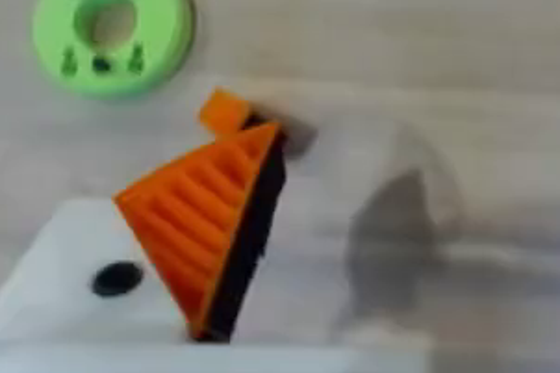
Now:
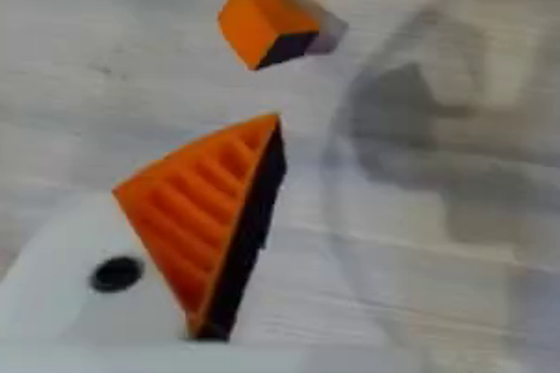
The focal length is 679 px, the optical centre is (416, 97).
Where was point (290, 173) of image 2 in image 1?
[264, 280]
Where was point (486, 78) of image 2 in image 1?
[447, 171]
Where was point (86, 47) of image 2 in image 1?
[70, 172]
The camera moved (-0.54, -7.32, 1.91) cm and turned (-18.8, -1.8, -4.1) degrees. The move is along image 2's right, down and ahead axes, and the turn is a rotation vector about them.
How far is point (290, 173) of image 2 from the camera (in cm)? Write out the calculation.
In image 1: (264, 280)
Lens distortion: small
Corrected for the turn = (264, 280) rotated by (18.8, 1.8, 4.1) degrees = (286, 43)
Parallax in y = 43 - 173 = -130 px
Pixels from centre = 43 - 97 = -54 px
Depth = (focal length * move down - pixels from centre * move ahead) / parallax = (679 * (-7.32) - (-54) * 1.91) / (-130) = (-4970.28 - (-103.14)) / (-130) = -4867.14 / (-130) = 37.4 cm
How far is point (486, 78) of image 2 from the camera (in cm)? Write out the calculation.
In image 1: (447, 171)
Lens distortion: small
Corrected for the turn = (447, 171) rotated by (18.8, 1.8, 4.1) degrees = (472, -52)
Parallax in y = -52 - 78 = -130 px
Pixels from centre = -52 - 97 = -149 px
Depth = (focal length * move down - pixels from centre * move ahead) / parallax = (679 * (-7.32) - (-149) * 1.91) / (-130) = (-4970.28 - (-284.59)) / (-130) = -4685.69 / (-130) = 36.0 cm
